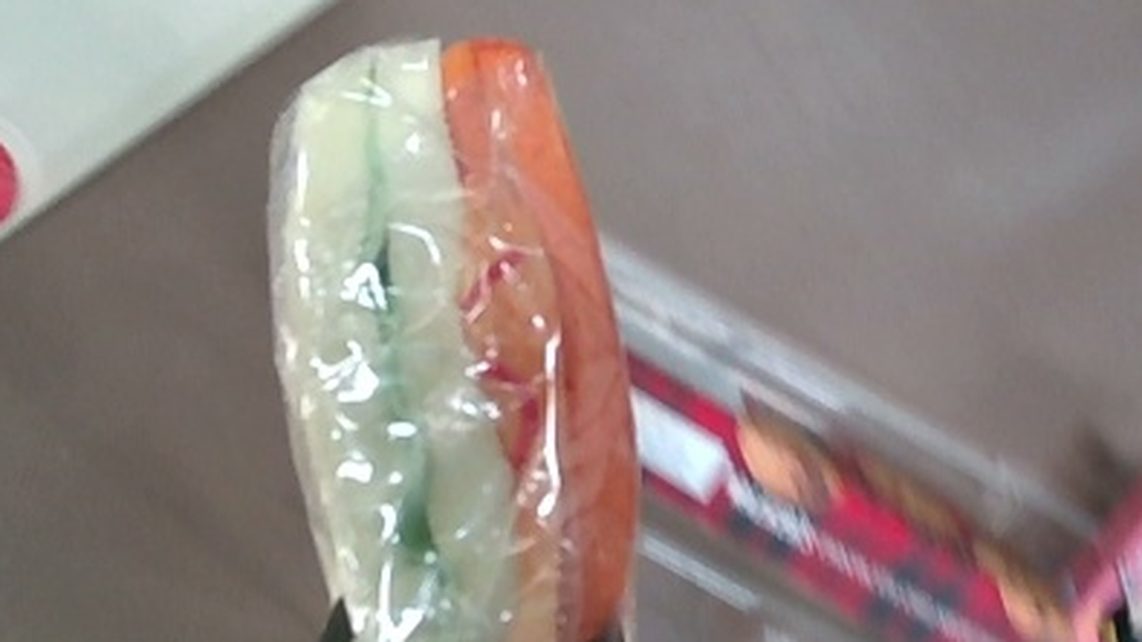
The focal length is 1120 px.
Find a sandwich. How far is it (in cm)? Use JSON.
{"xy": [449, 409], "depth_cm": 13.5}
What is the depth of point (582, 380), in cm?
14.2
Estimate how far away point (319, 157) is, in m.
0.153
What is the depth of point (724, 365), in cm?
51.1
